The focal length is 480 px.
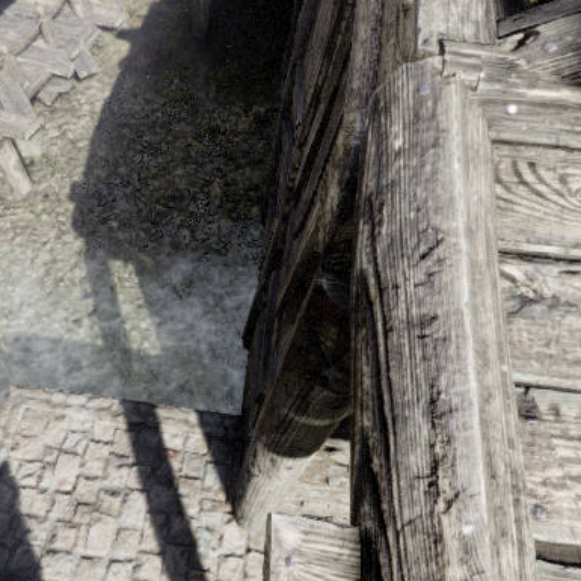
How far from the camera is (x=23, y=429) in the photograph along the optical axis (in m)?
6.27

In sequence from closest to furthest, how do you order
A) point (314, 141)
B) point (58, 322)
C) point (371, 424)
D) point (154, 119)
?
1. point (371, 424)
2. point (314, 141)
3. point (58, 322)
4. point (154, 119)

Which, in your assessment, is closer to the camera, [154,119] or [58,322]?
[58,322]

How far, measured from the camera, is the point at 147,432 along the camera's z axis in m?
6.56

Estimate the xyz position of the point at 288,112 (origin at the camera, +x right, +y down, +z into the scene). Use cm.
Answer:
(-7, -251, 693)

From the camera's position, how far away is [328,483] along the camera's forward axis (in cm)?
515

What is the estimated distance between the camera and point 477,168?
153 centimetres

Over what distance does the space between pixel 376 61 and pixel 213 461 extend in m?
5.60

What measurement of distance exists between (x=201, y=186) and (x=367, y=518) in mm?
9561

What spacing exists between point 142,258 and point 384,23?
7751mm

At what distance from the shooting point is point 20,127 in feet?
27.3

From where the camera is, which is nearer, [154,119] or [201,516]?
[201,516]

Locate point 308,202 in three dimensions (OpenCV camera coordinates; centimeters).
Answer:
(12, -69, 388)

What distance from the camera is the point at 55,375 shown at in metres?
7.98

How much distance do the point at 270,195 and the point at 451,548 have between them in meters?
6.67

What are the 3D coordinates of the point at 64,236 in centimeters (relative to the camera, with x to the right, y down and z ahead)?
(-461, -110, 925)

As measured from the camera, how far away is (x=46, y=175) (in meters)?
9.82

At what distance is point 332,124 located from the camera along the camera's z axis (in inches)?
133

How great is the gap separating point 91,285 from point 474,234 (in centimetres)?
861

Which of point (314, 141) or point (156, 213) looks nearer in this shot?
point (314, 141)

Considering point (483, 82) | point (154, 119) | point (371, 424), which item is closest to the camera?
point (371, 424)

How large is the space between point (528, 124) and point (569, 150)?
0.16m

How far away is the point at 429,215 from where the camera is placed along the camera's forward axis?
57.4 inches
